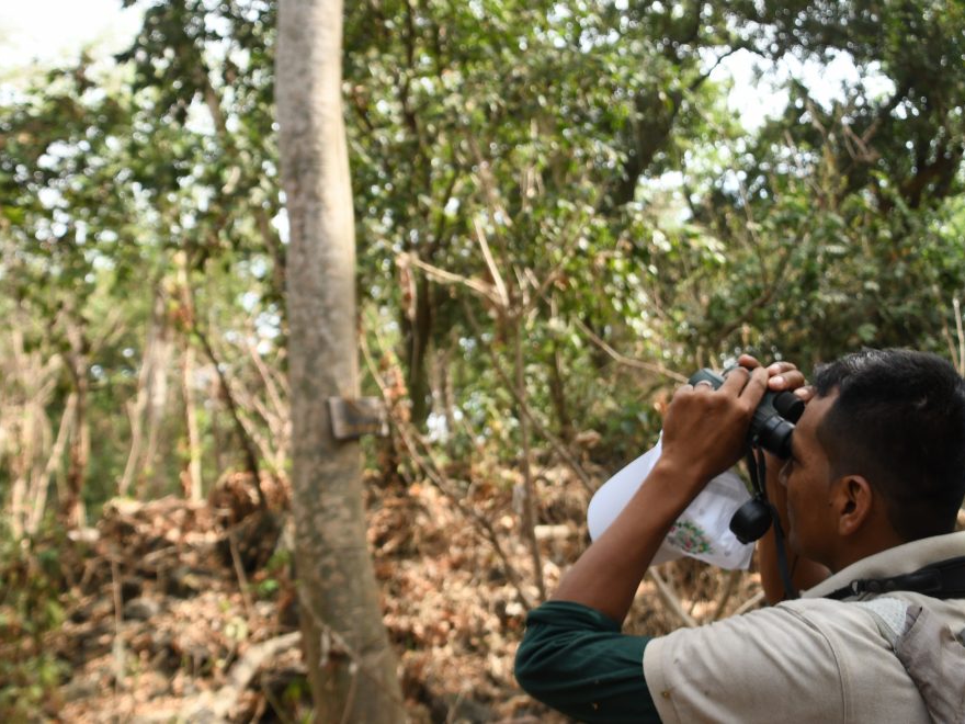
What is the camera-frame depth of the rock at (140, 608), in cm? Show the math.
Opposite edges: (123, 606), (161, 610)
Actual size across the view ≈ 33.6 cm
Size in pixels = √((161 - 123)² + (610 - 606)²) = 38 px
Focal length ≈ 950 px
Depth = focal length × actual size / size in pixels = 950 × 33.6 / 38 = 840.0 cm
